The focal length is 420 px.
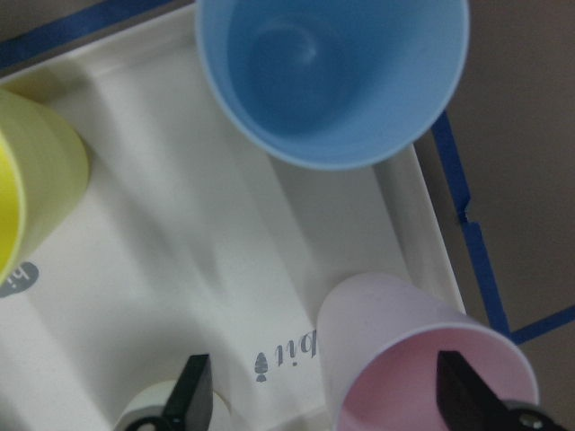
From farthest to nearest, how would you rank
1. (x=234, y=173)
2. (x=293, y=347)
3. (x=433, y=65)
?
(x=293, y=347), (x=234, y=173), (x=433, y=65)

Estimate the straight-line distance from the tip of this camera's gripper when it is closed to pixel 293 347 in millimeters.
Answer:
66

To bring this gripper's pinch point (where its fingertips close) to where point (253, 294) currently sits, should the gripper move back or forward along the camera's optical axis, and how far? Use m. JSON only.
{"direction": "forward", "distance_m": 0.055}

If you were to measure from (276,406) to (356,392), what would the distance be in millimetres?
51

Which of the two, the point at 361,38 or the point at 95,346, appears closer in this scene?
the point at 361,38

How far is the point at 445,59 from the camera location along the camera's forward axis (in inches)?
4.90

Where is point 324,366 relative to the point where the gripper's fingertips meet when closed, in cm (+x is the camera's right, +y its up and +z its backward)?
(0.2, -0.6, -1.7)

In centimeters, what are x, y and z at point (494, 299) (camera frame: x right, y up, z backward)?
(11.7, -4.7, -23.8)

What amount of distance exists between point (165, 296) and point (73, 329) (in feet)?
0.16

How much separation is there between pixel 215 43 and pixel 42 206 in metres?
0.07

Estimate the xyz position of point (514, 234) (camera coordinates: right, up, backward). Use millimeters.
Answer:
(125, -10, -231)

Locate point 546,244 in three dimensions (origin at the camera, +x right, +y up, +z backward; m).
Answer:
(0.145, -0.016, -0.235)

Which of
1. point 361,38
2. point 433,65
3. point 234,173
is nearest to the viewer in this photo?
point 433,65

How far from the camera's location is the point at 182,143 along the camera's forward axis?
0.636 ft

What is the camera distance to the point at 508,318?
24.2cm

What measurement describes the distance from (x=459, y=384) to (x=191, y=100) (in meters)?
0.15

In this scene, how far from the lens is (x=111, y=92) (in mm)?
186

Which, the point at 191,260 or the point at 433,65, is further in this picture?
the point at 191,260

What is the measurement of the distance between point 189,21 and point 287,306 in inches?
5.69

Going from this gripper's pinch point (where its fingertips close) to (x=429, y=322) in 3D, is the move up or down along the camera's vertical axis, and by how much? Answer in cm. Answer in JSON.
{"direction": "up", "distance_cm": 1.9}

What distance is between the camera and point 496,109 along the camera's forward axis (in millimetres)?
215

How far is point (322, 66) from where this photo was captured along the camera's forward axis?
0.19 m

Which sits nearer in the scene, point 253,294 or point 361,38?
point 361,38

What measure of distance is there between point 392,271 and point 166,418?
0.483 feet

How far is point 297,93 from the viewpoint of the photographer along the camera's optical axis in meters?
0.19

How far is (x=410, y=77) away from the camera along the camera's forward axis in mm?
141

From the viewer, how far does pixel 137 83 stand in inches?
7.33
